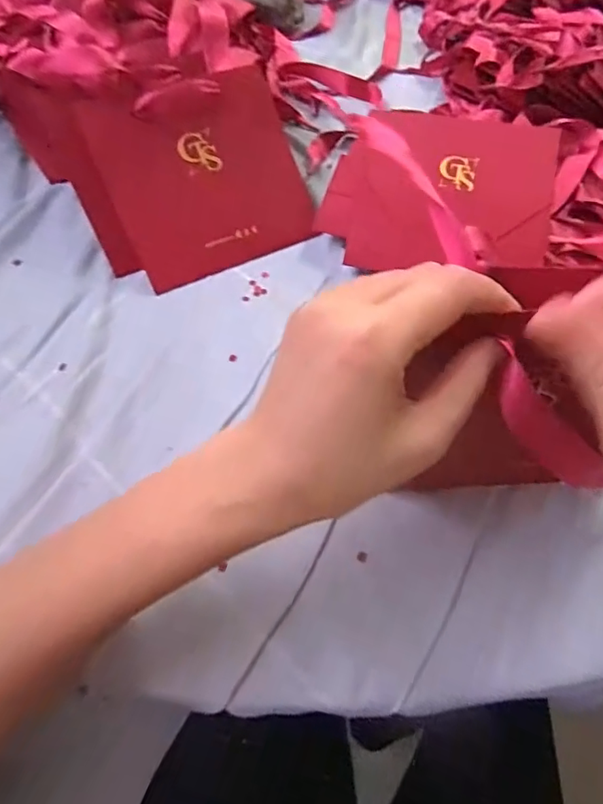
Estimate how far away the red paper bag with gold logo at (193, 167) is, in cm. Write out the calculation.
Endpoints: (93, 99), (167, 292)
Real span ≈ 15.8 cm
Apparent span = √((167 − 93)² + (292 − 99)²) = 207 px
Focal length ≈ 510 px
Distance from the camera = focal length × real span / apparent span = 510 × 15.8 / 207 = 38.9 cm
